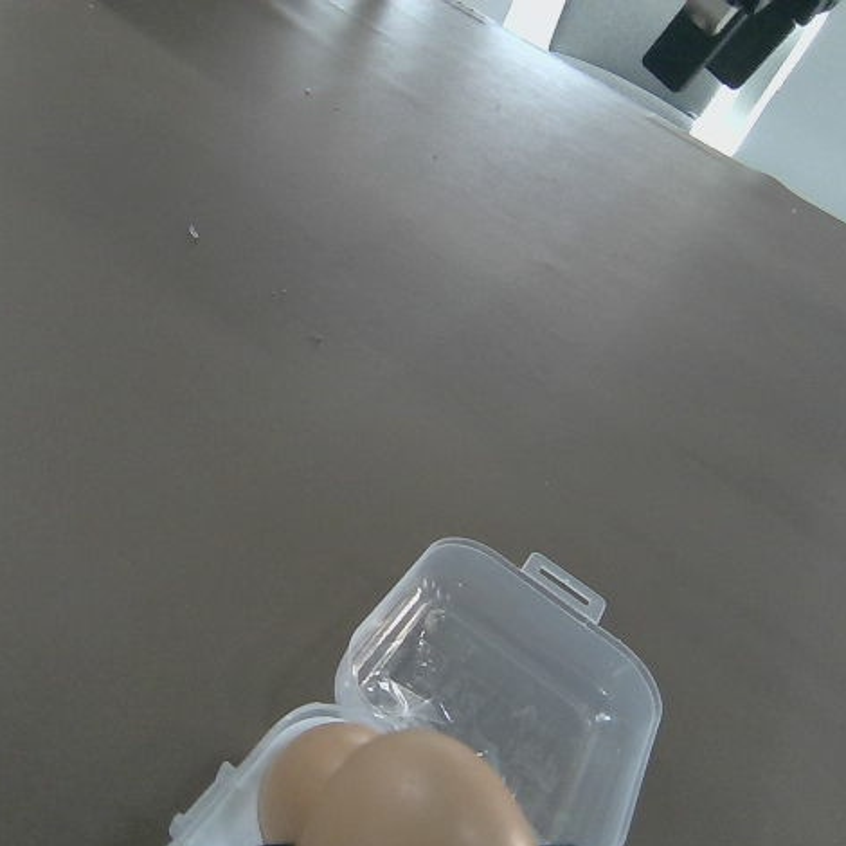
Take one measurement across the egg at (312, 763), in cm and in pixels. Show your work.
Real size ≈ 3.4 cm
Endpoints: (261, 829), (345, 722)
Size in pixels = √((345 − 261)² + (829 − 722)²) = 136 px
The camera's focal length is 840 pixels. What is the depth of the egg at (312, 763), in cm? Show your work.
Depth = focal length × real size / size in pixels = 840 × 3.4 / 136 = 21.0 cm
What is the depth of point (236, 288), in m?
0.448
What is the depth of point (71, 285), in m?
0.403
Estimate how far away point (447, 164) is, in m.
0.677
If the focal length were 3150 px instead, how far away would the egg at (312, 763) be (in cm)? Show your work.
Depth = focal length × real size / size in pixels = 3150 × 3.4 / 136 = 78.8 cm
